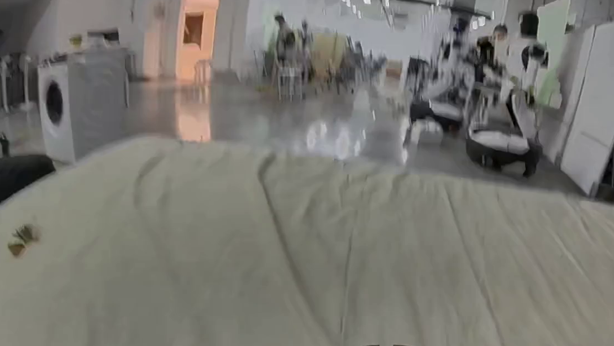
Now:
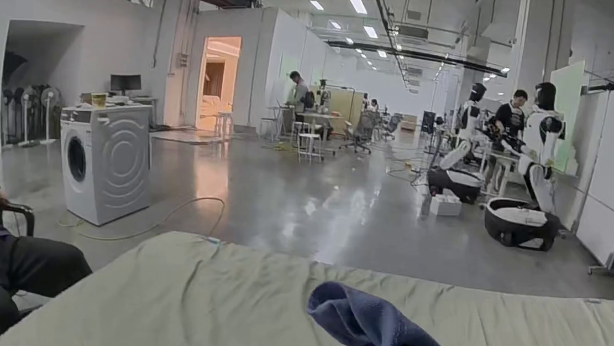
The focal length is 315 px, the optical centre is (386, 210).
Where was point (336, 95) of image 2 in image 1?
[318, 37]
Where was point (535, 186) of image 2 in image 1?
[517, 114]
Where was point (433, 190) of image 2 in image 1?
[414, 120]
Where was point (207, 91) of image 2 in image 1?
[187, 41]
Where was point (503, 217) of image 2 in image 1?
[484, 143]
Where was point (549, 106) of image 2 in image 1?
[531, 34]
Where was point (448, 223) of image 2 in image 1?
[429, 150]
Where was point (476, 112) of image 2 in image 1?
[458, 45]
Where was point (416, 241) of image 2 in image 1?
[397, 166]
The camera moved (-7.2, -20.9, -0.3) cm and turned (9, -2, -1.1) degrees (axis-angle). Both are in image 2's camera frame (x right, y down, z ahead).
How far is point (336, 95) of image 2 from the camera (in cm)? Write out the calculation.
In image 1: (318, 37)
Lens distortion: too large to triangulate
Estimated depth: about 637.2 cm
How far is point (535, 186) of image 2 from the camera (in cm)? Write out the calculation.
In image 1: (517, 114)
Lens distortion: too large to triangulate
Estimated depth: about 281.9 cm
